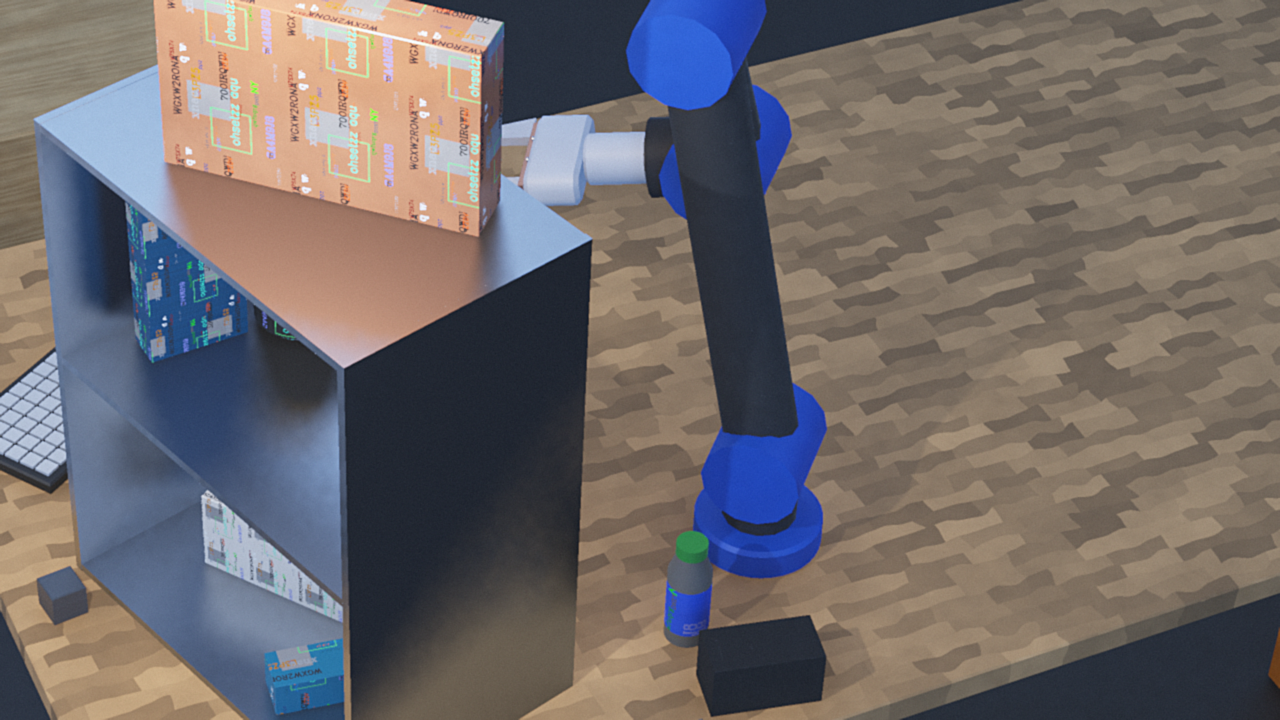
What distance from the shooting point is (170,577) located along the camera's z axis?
3.03 m

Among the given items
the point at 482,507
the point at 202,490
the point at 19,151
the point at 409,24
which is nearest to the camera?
the point at 409,24

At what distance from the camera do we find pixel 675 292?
11.183 ft

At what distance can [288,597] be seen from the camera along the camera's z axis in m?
3.01

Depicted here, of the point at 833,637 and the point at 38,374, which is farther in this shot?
the point at 38,374

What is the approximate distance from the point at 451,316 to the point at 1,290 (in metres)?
0.97

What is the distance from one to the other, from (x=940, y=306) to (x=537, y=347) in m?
0.87

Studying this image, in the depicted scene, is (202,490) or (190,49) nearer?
(190,49)

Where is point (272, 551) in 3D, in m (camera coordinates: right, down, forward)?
(-0.344, 0.179, 2.985)

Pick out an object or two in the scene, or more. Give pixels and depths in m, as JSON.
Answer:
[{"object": "box", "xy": [339, 102], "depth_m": 2.573}]

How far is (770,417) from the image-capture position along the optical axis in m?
2.98

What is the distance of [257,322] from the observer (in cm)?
292.2

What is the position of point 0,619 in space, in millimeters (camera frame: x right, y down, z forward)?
(-823, 334, 4106)

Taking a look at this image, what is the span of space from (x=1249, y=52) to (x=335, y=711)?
4.966ft

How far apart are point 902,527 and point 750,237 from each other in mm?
420

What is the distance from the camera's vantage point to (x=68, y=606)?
298.1 centimetres

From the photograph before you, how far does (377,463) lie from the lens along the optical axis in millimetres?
2573

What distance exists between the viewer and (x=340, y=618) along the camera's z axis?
2.99 m
